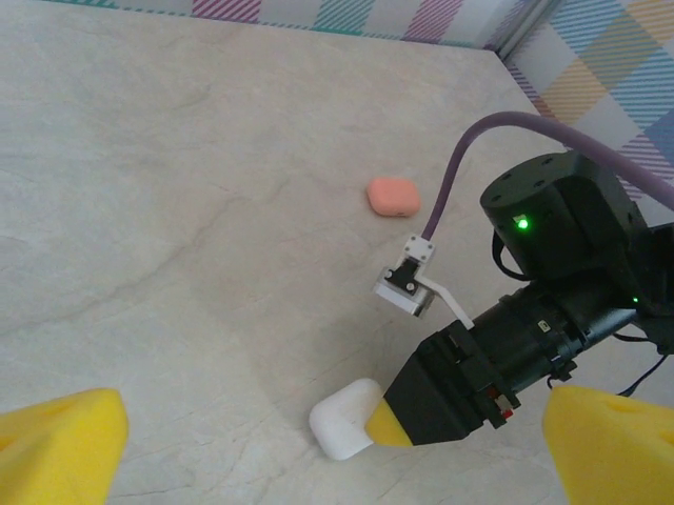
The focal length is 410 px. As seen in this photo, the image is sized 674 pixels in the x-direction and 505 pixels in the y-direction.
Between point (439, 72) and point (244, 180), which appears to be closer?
point (244, 180)

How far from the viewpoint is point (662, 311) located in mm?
223

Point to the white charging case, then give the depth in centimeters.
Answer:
(342,422), 30.9 centimeters

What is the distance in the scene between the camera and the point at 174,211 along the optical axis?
360 millimetres

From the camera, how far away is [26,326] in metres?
0.28

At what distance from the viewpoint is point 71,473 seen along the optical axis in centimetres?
7.7

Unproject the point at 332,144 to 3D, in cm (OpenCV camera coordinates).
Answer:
(0.1, -12.6, 47.7)

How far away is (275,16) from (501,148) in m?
0.38

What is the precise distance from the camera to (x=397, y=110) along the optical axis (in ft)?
1.83

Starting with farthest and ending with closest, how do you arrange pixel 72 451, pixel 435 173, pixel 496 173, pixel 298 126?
pixel 496 173
pixel 435 173
pixel 298 126
pixel 72 451

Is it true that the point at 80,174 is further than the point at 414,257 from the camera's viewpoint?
Yes

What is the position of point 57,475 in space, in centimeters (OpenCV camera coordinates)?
(-4.9, 3.9, 7.3)

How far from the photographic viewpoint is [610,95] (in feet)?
2.26

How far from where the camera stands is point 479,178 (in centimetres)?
55.5

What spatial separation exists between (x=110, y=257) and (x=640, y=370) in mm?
583

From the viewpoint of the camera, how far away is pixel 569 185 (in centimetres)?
22.3

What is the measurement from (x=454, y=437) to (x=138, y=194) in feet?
1.02

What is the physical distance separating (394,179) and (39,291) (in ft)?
1.12
